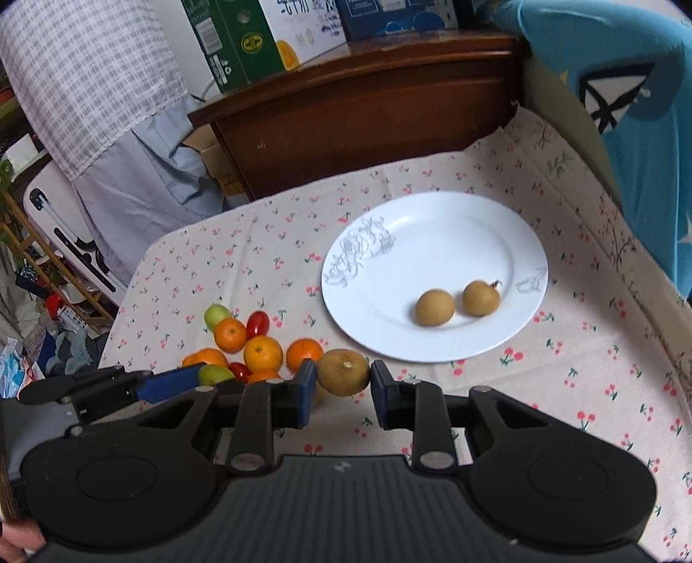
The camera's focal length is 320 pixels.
Find the depth of point 369,202. Give it in centimeters. Number only. Answer: 38
For this image, determine the depth of point 439,264. Give it in centimeters. Number only. Answer: 28
How far back from the lens is point 125,405, in centimeters? Number only. Answer: 17
Is point 447,477 at less than 8.4 cm from the camera? Yes or no? Answer: yes
